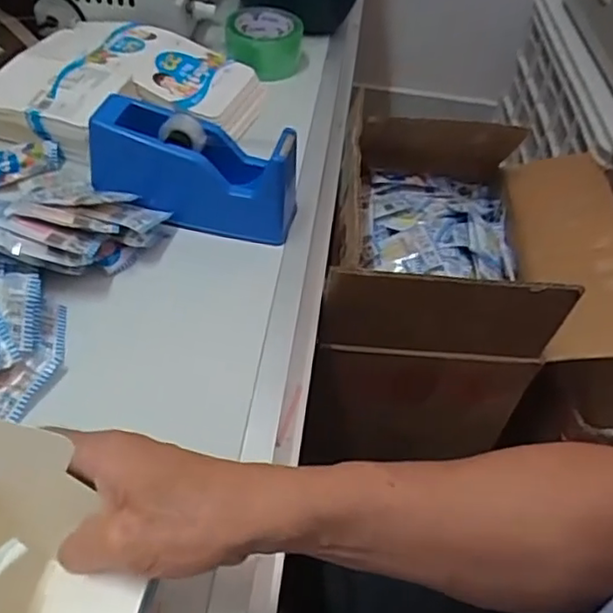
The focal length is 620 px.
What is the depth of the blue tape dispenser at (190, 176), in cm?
60.3
